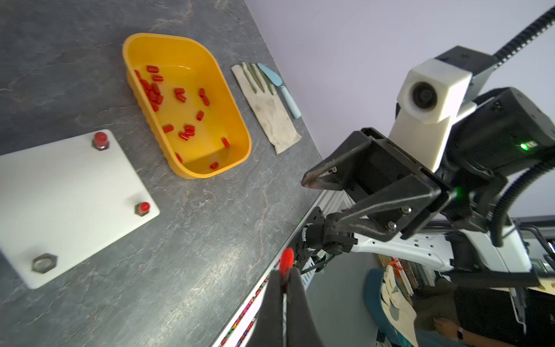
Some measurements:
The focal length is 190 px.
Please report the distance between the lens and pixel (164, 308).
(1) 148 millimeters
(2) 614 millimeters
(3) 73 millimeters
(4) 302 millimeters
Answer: 4
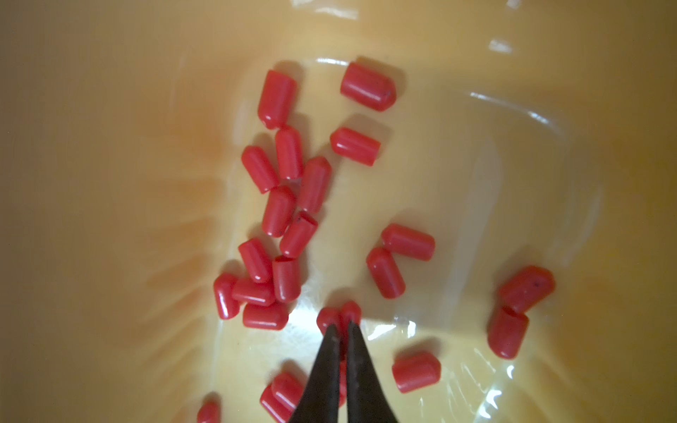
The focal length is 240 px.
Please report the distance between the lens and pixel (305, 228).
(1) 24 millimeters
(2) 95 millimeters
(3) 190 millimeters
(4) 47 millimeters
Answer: 2
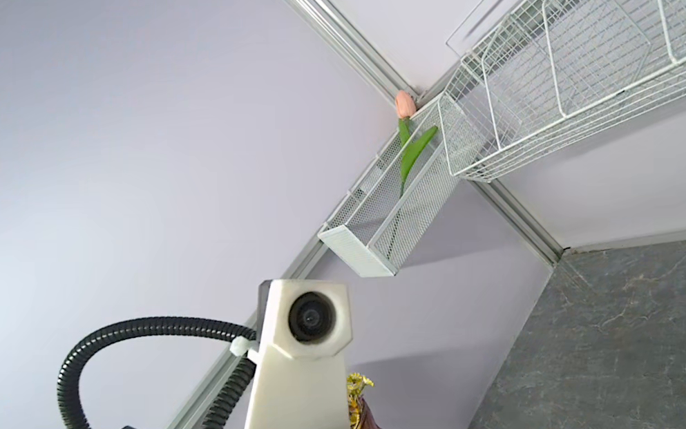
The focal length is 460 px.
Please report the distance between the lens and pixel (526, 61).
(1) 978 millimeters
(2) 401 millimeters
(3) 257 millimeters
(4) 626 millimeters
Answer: 4
